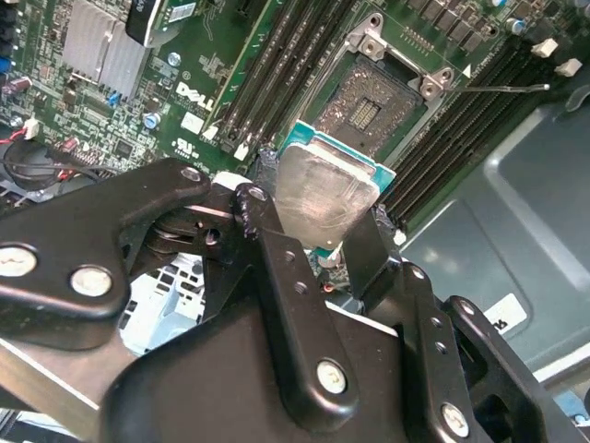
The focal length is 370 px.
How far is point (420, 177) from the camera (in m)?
0.266
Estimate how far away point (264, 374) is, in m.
0.064
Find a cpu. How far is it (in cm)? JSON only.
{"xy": [324, 188], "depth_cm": 14.4}
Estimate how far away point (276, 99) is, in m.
0.237
